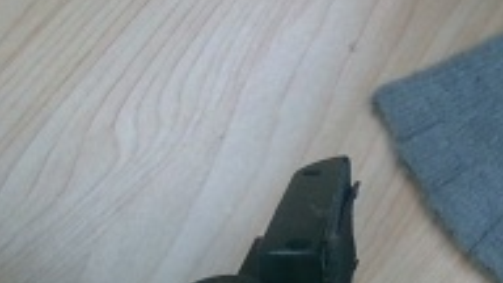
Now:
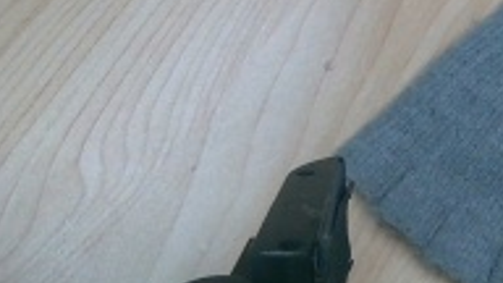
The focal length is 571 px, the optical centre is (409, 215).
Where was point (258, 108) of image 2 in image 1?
[285, 84]
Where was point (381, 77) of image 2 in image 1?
[402, 59]
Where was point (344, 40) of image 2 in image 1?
[369, 23]
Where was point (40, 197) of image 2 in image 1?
[77, 158]
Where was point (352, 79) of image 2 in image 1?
[375, 60]
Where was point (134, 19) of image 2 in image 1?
out of view
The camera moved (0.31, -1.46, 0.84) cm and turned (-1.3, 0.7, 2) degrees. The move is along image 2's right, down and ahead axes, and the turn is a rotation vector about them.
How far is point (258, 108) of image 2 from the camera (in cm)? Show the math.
Same point in image 1: (285, 84)
Lens distortion: small
Without the rotation = (285, 84) rotated by (1.3, -0.7, -2) degrees = (272, 74)
Parallax in y = 74 - 108 = -34 px
Pixels from centre = 74 - 215 = -141 px
Depth = (focal length × move down - pixels from centre × move ahead) / parallax = (571 × (-1.46) - (-141) × 0.84) / (-34) = (-833.66 - (-118.44)) / (-34) = -715.22 / (-34) = 21.0 cm
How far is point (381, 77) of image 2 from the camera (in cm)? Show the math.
Same point in image 1: (402, 59)
Lens distortion: small
Without the rotation = (402, 59) rotated by (1.3, -0.7, -2) degrees = (389, 45)
Parallax in y = 45 - 77 = -32 px
Pixels from centre = 45 - 215 = -170 px
Depth = (focal length × move down - pixels from centre × move ahead) / parallax = (571 × (-1.46) - (-170) × 0.84) / (-32) = (-833.66 - (-142.8)) / (-32) = -690.86 / (-32) = 21.6 cm
